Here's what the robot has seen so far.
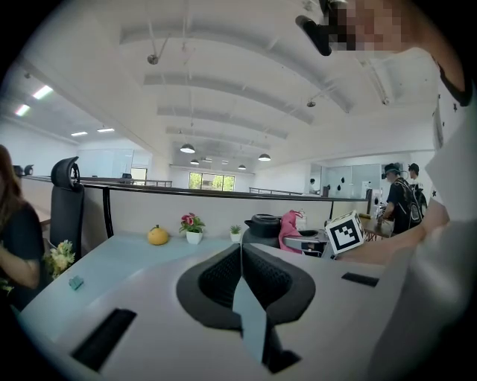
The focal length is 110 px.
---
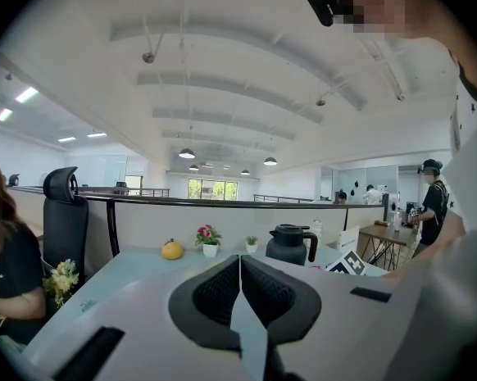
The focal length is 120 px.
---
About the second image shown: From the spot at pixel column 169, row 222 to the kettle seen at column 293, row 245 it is 56 cm.
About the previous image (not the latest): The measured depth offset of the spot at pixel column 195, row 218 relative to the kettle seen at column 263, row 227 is 20 cm.
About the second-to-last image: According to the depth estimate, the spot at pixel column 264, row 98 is 279 cm from the camera.
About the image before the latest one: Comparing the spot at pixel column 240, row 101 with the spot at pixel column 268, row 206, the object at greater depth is the spot at pixel column 240, row 101.
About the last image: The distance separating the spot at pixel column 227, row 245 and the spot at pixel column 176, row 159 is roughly 603 cm.
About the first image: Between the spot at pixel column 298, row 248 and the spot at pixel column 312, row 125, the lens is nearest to the spot at pixel column 298, row 248.
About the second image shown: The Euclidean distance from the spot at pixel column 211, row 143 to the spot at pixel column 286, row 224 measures 588 cm.
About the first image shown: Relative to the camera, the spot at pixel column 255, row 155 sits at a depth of 615 cm.
